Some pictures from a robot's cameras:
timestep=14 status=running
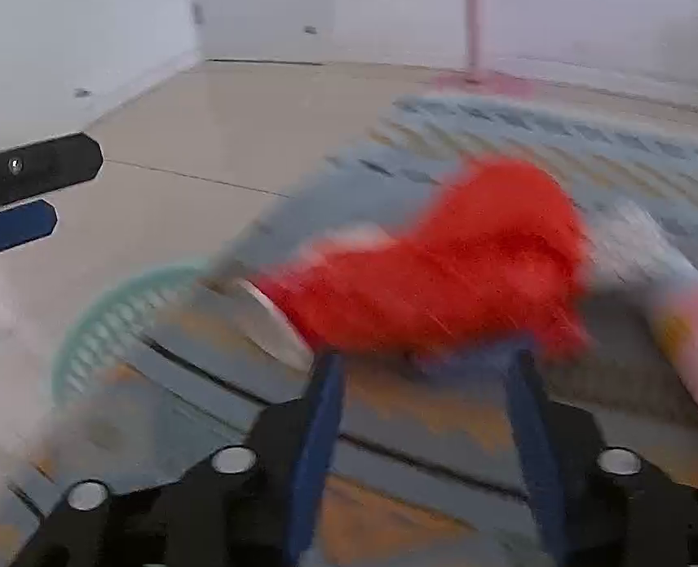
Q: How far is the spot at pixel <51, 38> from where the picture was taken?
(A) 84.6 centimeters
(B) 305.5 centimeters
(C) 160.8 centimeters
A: (C)
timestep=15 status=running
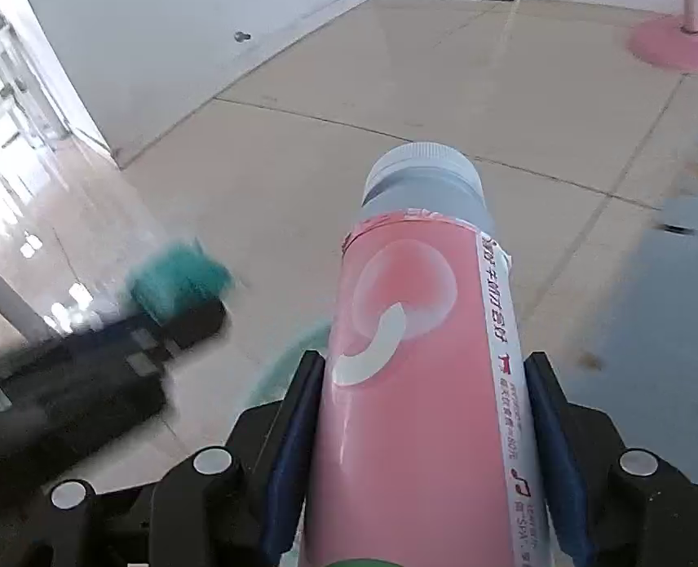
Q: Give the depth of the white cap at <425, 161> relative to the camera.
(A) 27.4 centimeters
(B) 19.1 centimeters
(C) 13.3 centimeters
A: (C)
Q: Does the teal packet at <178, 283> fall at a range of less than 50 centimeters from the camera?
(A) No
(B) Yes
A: (B)
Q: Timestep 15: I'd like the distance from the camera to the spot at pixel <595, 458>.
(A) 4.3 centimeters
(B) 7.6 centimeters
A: (B)
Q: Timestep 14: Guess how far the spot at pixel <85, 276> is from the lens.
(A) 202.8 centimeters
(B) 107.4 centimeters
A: (B)
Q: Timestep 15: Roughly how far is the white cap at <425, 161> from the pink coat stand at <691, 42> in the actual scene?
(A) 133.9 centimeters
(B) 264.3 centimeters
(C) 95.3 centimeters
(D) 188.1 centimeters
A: (A)
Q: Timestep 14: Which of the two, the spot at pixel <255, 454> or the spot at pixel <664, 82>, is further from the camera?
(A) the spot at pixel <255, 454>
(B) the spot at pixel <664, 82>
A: (B)
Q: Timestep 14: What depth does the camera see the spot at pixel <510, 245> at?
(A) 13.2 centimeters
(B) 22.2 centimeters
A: (B)
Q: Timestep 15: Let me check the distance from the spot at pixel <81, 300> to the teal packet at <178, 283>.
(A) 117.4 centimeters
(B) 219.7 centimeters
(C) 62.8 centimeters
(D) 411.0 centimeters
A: (A)
